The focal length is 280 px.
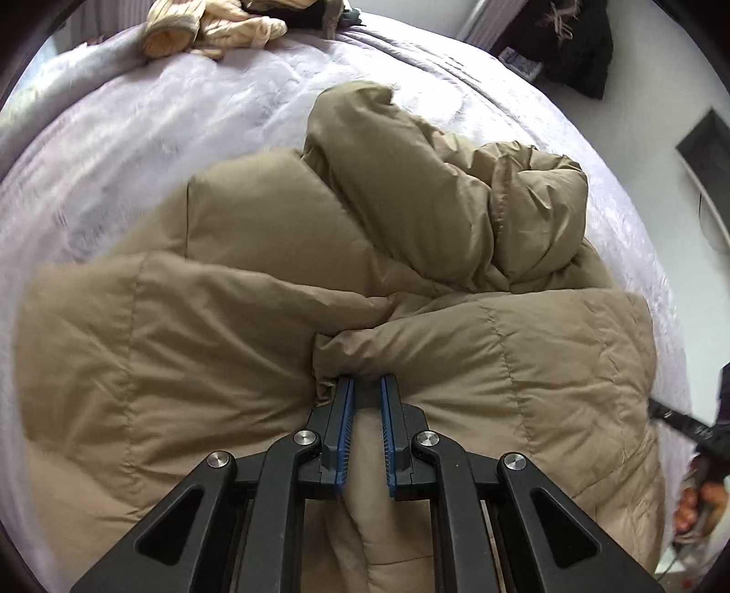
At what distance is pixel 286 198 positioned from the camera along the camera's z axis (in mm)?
118

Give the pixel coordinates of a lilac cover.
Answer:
(136, 151)

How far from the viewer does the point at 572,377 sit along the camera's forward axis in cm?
13.0

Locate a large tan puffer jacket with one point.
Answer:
(256, 310)

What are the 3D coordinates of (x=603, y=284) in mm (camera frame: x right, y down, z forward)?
(216, -25, 191)

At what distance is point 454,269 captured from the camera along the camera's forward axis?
153 mm

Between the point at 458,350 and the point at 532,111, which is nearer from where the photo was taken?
the point at 458,350

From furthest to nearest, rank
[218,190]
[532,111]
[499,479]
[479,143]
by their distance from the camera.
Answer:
1. [532,111]
2. [479,143]
3. [218,190]
4. [499,479]

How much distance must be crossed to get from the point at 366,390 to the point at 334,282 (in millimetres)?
48

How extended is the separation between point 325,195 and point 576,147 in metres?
0.765

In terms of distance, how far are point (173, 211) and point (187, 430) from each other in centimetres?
9.8

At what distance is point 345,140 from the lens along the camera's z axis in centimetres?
12.7

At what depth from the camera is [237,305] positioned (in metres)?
0.096

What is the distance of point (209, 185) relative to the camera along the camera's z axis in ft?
0.361

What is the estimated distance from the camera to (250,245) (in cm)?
10.9

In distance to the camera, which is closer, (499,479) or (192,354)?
(499,479)

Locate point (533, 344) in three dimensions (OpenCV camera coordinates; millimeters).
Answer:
(88, 17, 131)

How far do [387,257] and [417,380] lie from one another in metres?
0.061

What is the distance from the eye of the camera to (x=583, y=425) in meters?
0.120
